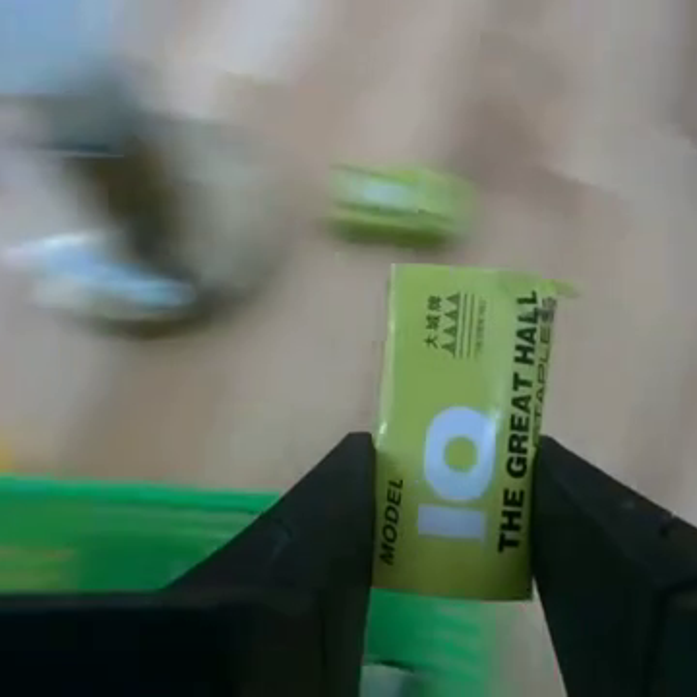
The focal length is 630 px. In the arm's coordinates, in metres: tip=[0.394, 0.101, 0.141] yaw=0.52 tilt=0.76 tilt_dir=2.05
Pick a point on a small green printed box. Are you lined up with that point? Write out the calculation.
Small green printed box: pixel (469, 436)
Going straight down, the gripper lands at: (450, 463)
Error right in the picture ≈ 0.000 m
Error up in the picture ≈ 0.000 m
Picture right, in the arm's axes = (cos(yaw), sin(yaw)) = (cos(0.52), sin(0.52)) = (0.868, 0.497)
Picture up, in the arm's axes = (-sin(yaw), cos(yaw)) = (-0.497, 0.868)
Move = error right × picture right + error up × picture up = 0.000 × (0.868, 0.497) + 0.000 × (-0.497, 0.868) = (0.000, 0.000) m
Goal = tip + move = (0.394, 0.101) + (0.000, 0.000) = (0.394, 0.101) m
Distance to move = √(0.000² + 0.000²) = 0.000 m
Lined up (within 0.02 m)? 0.000 < 0.02, so yes
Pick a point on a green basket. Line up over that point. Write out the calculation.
Green basket: pixel (99, 552)
Going straight down, the gripper lands at: (450, 463)
Error right in the picture ≈ -0.104 m
Error up in the picture ≈ -0.004 m
Picture right, in the arm's axes = (cos(yaw), sin(yaw)) = (cos(0.52), sin(0.52)) = (0.868, 0.497)
Picture up, in the arm's axes = (-sin(yaw), cos(yaw)) = (-0.497, 0.868)
Move = error right × picture right + error up × picture up = -0.104 × (0.868, 0.497) + (-0.004) × (-0.497, 0.868) = (-0.088, -0.055) m
Goal = tip + move = (0.394, 0.101) + (-0.088, -0.055) = (0.306, 0.046) m
Distance to move = √((-0.088)² + (-0.055)²) = 0.104 m
Lined up already (within 0.02 m)? 0.104 ≥ 0.02, so no
